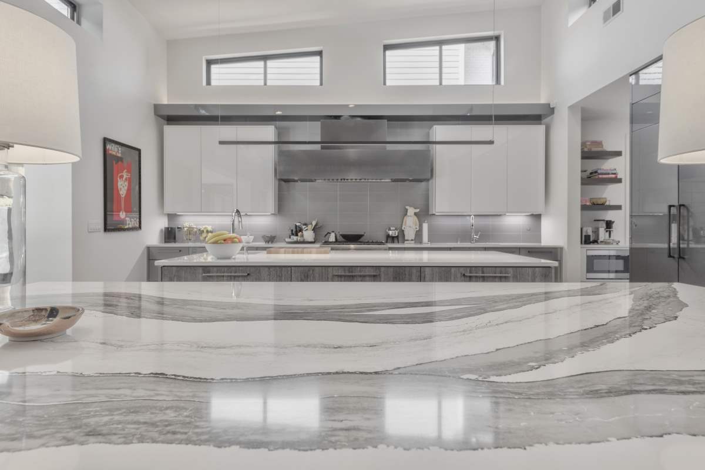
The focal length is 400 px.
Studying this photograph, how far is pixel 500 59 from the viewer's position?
5.24 metres

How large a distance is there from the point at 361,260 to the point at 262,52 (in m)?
3.95

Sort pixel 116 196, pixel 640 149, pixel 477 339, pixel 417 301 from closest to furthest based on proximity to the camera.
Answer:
pixel 477 339 → pixel 417 301 → pixel 640 149 → pixel 116 196

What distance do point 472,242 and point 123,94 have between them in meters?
4.27

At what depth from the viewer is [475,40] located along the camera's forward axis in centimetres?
527

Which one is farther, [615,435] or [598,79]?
[598,79]

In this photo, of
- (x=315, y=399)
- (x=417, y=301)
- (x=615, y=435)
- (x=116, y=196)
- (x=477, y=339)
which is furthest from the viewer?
(x=116, y=196)

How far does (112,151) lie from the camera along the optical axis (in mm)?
3932

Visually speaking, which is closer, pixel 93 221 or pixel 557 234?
pixel 93 221

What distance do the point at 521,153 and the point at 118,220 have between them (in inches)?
181

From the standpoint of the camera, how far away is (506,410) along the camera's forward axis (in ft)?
1.53

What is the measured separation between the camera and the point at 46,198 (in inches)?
129

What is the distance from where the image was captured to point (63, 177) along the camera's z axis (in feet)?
10.9

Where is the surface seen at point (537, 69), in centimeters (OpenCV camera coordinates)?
(238, -213, 517)

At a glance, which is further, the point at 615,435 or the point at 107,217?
the point at 107,217

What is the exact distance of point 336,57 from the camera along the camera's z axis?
205 inches

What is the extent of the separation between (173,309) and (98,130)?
11.5ft

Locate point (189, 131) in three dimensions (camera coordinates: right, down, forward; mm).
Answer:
(-2025, -1281, 4984)

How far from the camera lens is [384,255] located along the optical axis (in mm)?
2723

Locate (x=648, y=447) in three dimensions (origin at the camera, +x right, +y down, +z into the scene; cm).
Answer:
(29, 21, 39)

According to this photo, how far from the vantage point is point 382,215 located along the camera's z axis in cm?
536

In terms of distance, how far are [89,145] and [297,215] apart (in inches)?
97.2

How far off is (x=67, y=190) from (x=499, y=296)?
3.58m
